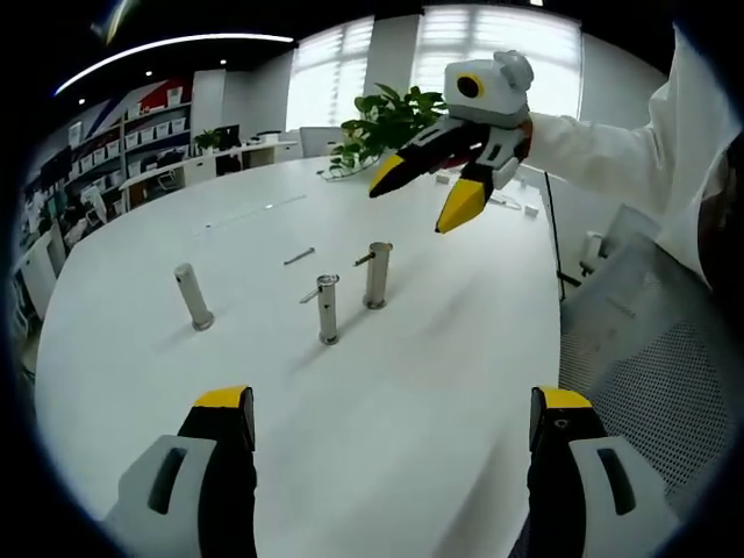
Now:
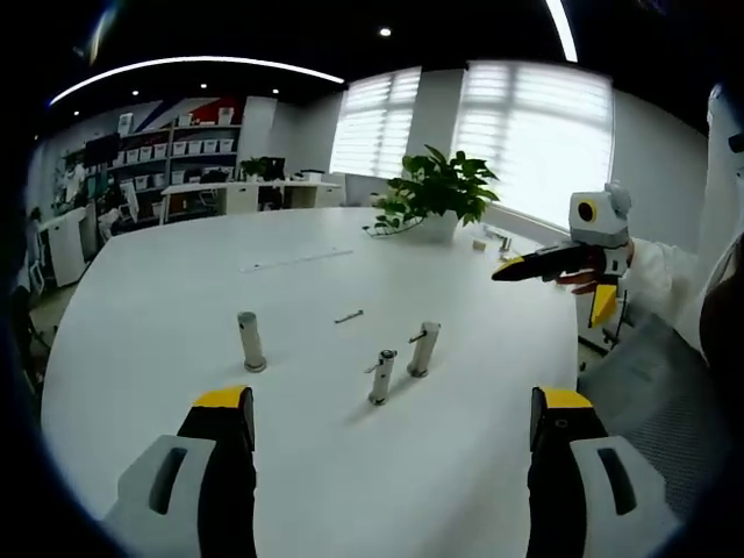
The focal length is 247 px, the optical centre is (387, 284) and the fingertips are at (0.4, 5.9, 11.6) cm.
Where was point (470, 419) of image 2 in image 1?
[437, 349]
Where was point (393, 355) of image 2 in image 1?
[334, 280]
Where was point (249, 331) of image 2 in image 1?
[188, 285]
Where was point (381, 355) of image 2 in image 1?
[319, 280]
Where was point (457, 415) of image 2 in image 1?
[422, 346]
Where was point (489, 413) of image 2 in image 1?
[460, 341]
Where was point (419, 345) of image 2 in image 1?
[370, 272]
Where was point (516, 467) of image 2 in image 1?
[495, 397]
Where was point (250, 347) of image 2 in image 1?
[193, 302]
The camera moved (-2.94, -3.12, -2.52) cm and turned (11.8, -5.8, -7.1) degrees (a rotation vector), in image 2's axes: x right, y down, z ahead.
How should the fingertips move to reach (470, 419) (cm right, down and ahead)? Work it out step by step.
Match in image 1: (437, 349)
Lens distortion: too large to triangulate
Estimated depth ≈ 21.8 cm
Right of the camera ≈ 8.5 cm
Down from the camera ≈ 14.0 cm
Offset = (right, down, depth) − fingertips = (8.5, 14.0, 21.8) − (0.4, 5.9, 11.6) = (8.1, 8.1, 10.2) cm
Between the fingers? no
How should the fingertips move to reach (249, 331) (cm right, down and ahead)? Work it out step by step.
Match in image 1: (188, 285)
Lens distortion: too large to triangulate
Estimated depth ≈ 20.6 cm
Right of the camera ≈ -13.3 cm
Down from the camera ≈ 4.6 cm
Offset = (right, down, depth) − fingertips = (-13.3, 4.6, 20.6) − (0.4, 5.9, 11.6) = (-13.7, -1.3, 9.0) cm
Between the fingers? no
